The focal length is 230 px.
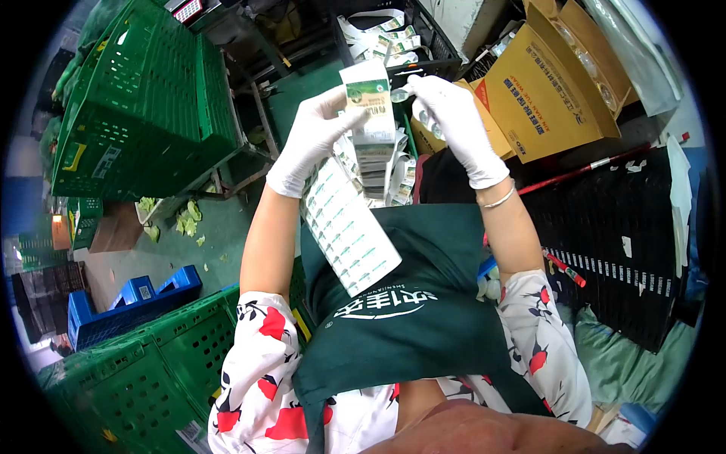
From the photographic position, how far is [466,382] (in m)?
0.169

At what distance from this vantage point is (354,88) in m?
0.251

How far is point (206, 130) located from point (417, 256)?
0.662m

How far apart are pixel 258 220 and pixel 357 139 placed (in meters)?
0.173

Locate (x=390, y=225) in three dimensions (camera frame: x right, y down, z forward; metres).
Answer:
(0.073, -0.001, 0.532)

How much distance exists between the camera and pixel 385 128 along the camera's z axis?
284 mm

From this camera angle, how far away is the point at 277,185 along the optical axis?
0.277 m

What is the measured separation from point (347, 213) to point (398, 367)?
18.6cm

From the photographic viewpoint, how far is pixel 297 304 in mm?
721

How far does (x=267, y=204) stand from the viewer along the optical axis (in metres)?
0.295

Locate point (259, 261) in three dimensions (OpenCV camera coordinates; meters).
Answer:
(-0.141, 0.051, 0.309)

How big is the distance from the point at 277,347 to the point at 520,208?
35.4 cm

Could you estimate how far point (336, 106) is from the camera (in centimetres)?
26.6

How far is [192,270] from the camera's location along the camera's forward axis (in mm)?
1236

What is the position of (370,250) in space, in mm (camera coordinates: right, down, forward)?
(14, 31, 285)

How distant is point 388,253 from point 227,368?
0.798 ft

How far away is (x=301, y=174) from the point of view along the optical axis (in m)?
0.283

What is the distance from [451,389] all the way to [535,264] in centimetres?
24.1
